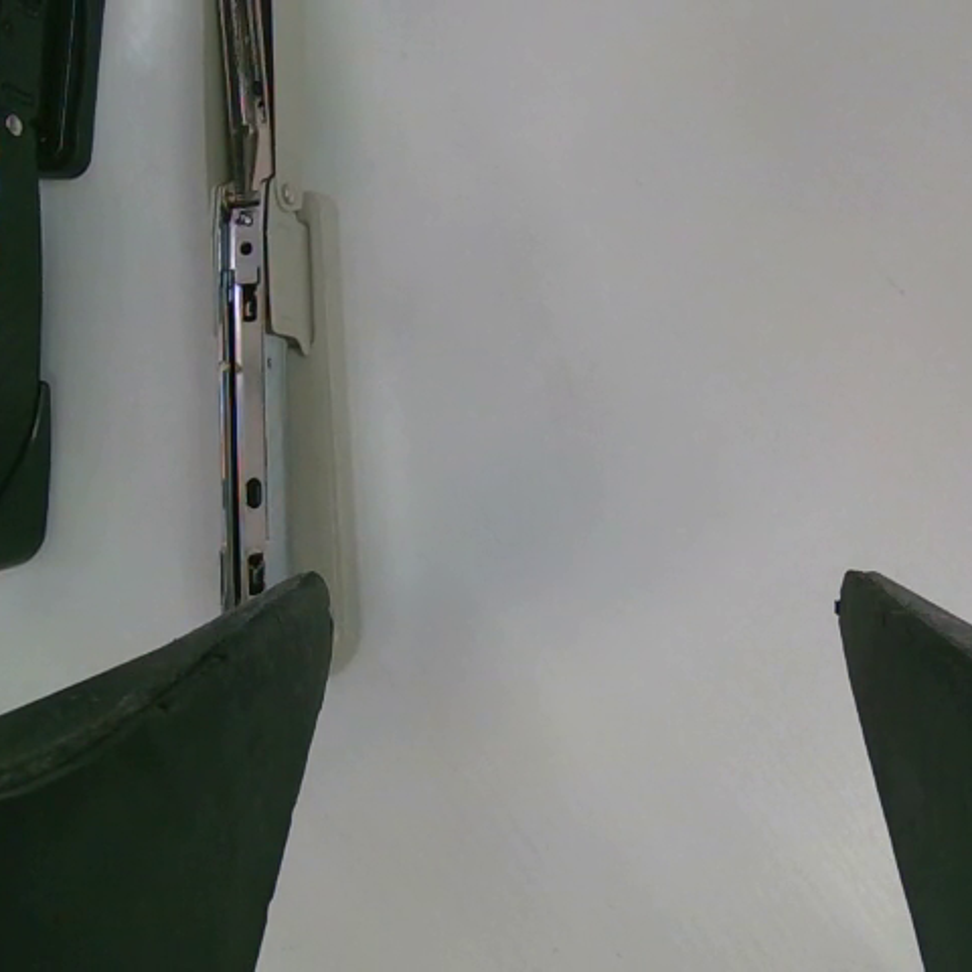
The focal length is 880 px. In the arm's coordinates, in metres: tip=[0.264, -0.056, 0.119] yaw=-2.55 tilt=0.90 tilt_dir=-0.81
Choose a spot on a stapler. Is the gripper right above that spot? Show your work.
Stapler: pixel (19, 45)
Going straight down, the gripper lands at: (668, 552)
Gap right in the picture ≈ -0.193 m
Gap up in the picture ≈ 0.155 m
Picture right, in the arm's axes = (cos(yaw), sin(yaw)) = (cos(-2.55), sin(-2.55)) = (-0.830, -0.558)
Picture up, in the arm's axes = (-sin(yaw), cos(yaw)) = (0.558, -0.830)
Move = gap right × picture right + gap up × picture up = -0.193 × (-0.830, -0.558) + 0.155 × (0.558, -0.830) = (0.247, -0.021) m
Target = tip + move = (0.264, -0.056) + (0.247, -0.021) = (0.511, -0.077) m
Length of the move = √(0.247² + (-0.021)²) = 0.248 m
Lined up (within 0.02 m)? 0.248 ≥ 0.02, so no
